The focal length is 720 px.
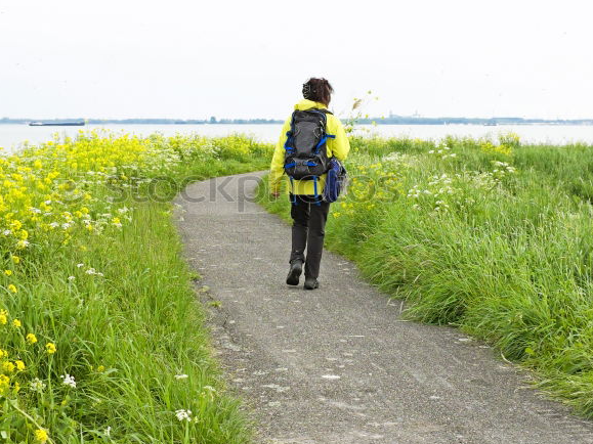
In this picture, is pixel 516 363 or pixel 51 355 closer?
pixel 51 355

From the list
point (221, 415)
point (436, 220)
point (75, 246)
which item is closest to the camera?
point (221, 415)

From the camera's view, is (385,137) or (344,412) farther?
(385,137)

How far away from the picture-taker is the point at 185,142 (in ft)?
76.7

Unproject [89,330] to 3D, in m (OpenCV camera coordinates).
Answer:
(-1.30, 0.68, 4.47)

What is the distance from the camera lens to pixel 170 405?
3.89 meters

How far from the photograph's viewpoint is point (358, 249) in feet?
29.6

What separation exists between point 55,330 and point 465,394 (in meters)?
2.66

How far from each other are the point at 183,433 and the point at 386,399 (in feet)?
5.03

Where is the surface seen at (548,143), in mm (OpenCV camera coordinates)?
(7809, -2466, 23380)

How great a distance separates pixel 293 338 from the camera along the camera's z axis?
5.93 metres

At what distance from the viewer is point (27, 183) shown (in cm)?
817

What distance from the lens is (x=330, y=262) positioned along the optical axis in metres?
8.99

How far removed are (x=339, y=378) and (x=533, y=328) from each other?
1.58 meters

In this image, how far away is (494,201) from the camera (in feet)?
29.0

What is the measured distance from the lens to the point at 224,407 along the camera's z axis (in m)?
4.02

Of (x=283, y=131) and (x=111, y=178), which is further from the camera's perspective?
(x=111, y=178)

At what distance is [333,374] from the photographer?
513 cm

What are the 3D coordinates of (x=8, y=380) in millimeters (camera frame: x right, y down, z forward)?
(-1366, 753, 3360)

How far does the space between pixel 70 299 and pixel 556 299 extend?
3624 mm

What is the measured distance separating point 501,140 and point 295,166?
17307mm

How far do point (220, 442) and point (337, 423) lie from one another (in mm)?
852

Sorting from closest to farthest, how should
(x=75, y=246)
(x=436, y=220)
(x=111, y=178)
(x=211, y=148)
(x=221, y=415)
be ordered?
(x=221, y=415) → (x=75, y=246) → (x=436, y=220) → (x=111, y=178) → (x=211, y=148)
